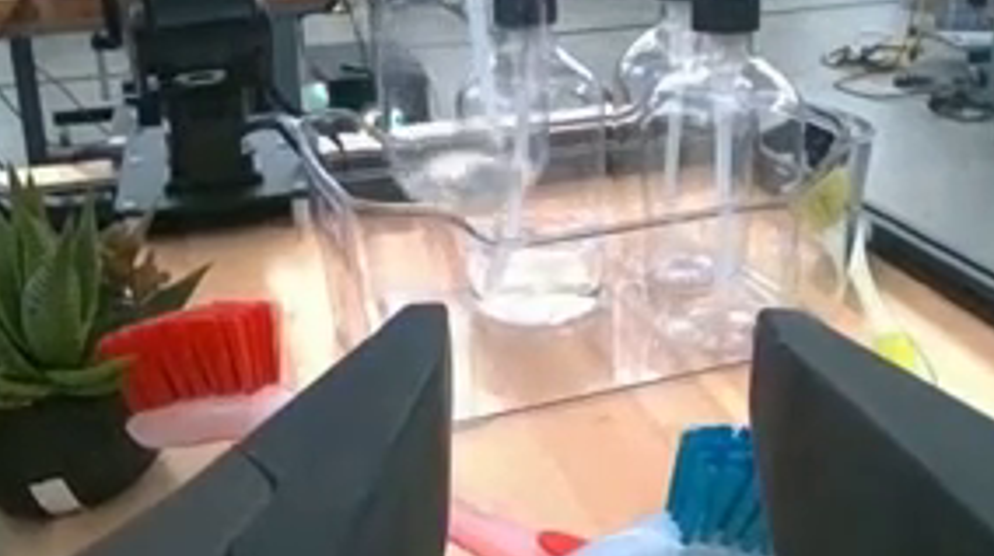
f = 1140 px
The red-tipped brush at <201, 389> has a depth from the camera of 39.4 cm.
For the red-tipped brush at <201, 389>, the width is 5.8 cm.
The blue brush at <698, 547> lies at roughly 33.6 cm from the camera.
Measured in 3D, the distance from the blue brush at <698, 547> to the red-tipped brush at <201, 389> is 17.5 cm.
